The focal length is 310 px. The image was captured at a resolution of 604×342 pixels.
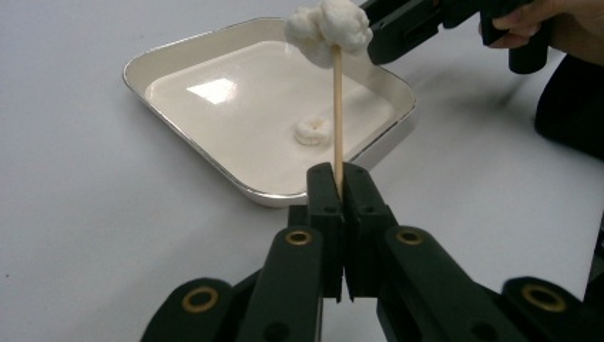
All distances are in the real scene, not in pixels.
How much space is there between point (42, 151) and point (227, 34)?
0.146 m

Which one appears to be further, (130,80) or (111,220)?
(130,80)

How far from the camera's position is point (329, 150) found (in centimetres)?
18.9

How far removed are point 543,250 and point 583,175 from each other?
3.43 inches

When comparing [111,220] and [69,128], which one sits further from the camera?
[69,128]

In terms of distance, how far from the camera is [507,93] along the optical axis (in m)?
0.272

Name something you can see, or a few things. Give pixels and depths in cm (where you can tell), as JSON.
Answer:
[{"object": "thin wooden skewer", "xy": [338, 107]}, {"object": "tray", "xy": [235, 107], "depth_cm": 20.4}, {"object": "small marshmallow", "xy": [312, 131], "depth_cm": 18.3}, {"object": "white marshmallow", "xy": [321, 26]}]

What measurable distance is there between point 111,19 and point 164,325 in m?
0.295

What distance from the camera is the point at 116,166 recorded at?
16.2 centimetres

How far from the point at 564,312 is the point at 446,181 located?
14.5 centimetres

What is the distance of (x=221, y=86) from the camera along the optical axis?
0.217 meters

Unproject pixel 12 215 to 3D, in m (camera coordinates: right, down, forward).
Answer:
(-0.129, 0.020, 0.136)

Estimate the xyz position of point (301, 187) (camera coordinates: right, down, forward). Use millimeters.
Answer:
(-1, 9, 168)

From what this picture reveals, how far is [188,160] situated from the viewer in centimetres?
17.2

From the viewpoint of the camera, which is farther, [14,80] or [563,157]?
[563,157]

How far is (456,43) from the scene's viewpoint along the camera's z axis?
0.328 metres

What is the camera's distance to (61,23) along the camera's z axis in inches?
9.60

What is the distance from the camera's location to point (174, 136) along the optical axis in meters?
0.182
